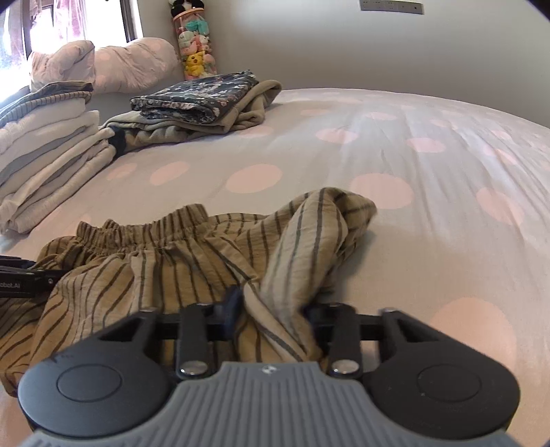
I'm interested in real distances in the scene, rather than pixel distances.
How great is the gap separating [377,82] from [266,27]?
0.85 meters

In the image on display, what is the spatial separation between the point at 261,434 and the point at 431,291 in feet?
0.49

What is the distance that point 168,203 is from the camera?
285 mm

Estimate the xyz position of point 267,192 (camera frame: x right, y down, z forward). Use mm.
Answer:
(-3, -40, 269)

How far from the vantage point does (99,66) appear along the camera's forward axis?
974 mm

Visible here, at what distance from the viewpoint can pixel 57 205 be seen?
374 mm

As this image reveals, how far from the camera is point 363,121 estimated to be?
1.464 ft

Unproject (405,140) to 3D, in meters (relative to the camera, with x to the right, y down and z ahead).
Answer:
(0.215, -0.145, 0.354)

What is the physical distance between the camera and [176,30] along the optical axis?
1.44 metres

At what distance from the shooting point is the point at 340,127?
1.391 ft

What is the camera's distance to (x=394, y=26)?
1.08 meters

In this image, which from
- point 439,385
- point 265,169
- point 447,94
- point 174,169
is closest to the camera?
point 439,385

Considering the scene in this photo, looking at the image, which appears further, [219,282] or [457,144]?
[457,144]

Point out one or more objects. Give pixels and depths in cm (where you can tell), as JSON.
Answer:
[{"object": "pink-dotted sheet", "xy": [430, 179], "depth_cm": 25.0}, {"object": "shorts", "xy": [172, 261]}]

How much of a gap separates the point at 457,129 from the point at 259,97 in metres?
0.44

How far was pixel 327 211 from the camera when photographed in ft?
0.45

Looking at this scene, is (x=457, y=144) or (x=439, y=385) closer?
(x=439, y=385)

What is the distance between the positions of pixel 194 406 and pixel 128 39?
7.089 feet
